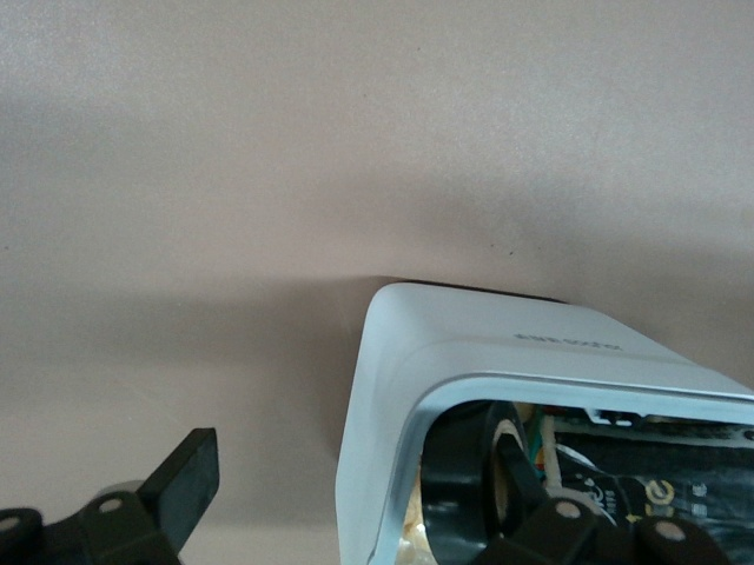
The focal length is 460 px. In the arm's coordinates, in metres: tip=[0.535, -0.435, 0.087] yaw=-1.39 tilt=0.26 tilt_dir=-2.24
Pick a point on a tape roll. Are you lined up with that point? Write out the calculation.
Tape roll: pixel (461, 487)
Spot straight below the gripper: (332, 355)
Error right in the picture ≈ 0.029 m
Error up in the picture ≈ 0.009 m (measured in the arm's xy plane; from this camera angle, the point appears below the landing spot)
Picture right, in the arm's axes = (cos(yaw), sin(yaw)) = (cos(-1.39), sin(-1.39)) = (0.180, -0.984)
Picture up, in the arm's axes = (-sin(yaw), cos(yaw)) = (0.984, 0.180)
Move = error right * picture right + error up * picture up = 0.029 * (0.180, -0.984) + 0.009 * (0.984, 0.180) = (0.014, -0.027) m
Goal = tip + move = (0.535, -0.435) + (0.014, -0.027) = (0.549, -0.462) m
Distance to move = sqrt(0.014^2 + (-0.027)^2) = 0.030 m
Lined up (within 0.02 m)? 0.030 >= 0.02, so no
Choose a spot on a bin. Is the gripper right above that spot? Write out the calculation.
Bin: pixel (390, 390)
Spot straight below the gripper: (332, 355)
Error right in the picture ≈ 0.015 m
Error up in the picture ≈ 0.024 m (measured in the arm's xy plane; from this camera angle, the point appears below the landing spot)
Picture right, in the arm's axes = (cos(yaw), sin(yaw)) = (cos(-1.39), sin(-1.39)) = (0.180, -0.984)
Picture up, in the arm's axes = (-sin(yaw), cos(yaw)) = (0.984, 0.180)
Move = error right * picture right + error up * picture up = 0.015 * (0.180, -0.984) + 0.024 * (0.984, 0.180) = (0.026, -0.010) m
Goal = tip + move = (0.535, -0.435) + (0.026, -0.010) = (0.561, -0.445) m
Distance to move = sqrt(0.026^2 + (-0.010)^2) = 0.028 m
Lined up (within 0.02 m)? 0.028 >= 0.02, so no
